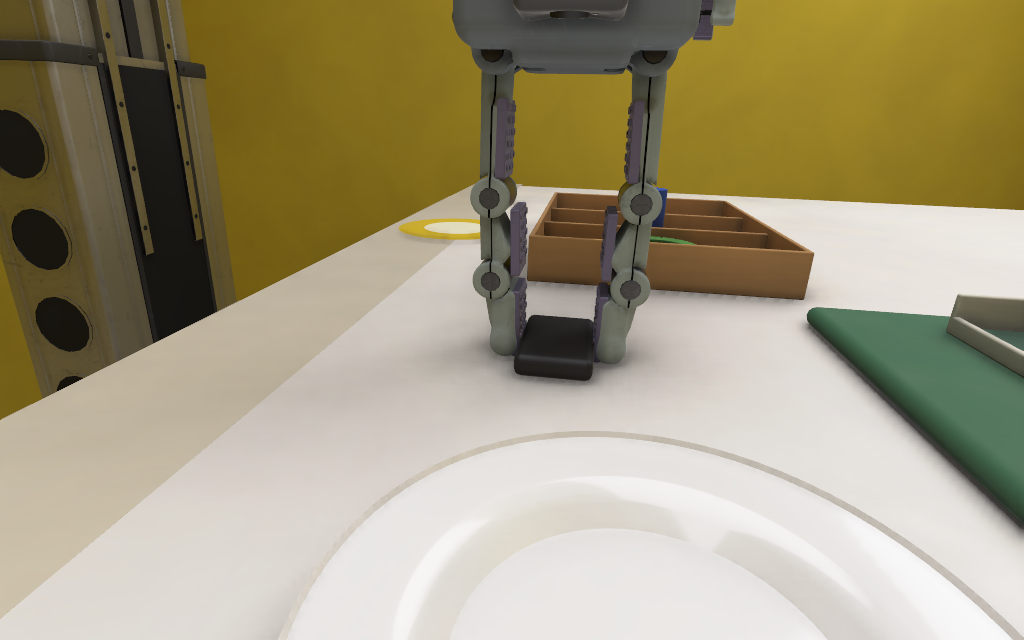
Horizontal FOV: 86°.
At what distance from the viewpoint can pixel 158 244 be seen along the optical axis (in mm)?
595

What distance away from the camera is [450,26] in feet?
4.94

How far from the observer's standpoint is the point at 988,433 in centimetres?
15.9

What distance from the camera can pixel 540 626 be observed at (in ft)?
0.33

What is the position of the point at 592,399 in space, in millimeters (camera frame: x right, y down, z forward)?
(28, 28, 192)

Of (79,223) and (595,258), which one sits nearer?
(595,258)

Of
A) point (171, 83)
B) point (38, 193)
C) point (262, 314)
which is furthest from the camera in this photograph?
point (171, 83)

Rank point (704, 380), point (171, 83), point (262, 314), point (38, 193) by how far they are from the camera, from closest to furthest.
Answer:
point (704, 380)
point (262, 314)
point (38, 193)
point (171, 83)

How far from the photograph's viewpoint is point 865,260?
1.365 feet

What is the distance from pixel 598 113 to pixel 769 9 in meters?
0.48

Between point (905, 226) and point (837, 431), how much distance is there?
20.53 inches

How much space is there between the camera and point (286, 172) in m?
1.71

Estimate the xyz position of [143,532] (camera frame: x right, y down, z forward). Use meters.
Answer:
(-0.084, 0.049, 0.125)

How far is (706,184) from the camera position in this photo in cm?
154.8

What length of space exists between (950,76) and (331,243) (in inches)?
69.86

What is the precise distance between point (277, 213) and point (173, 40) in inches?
48.20

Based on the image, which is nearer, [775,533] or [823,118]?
[775,533]

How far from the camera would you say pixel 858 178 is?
148.8cm

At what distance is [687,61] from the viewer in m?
1.45

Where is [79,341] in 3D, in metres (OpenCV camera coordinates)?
(-0.440, 0.022, 0.556)

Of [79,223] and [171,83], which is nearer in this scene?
[79,223]

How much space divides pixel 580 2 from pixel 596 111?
1.48 m

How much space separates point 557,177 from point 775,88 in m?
0.62
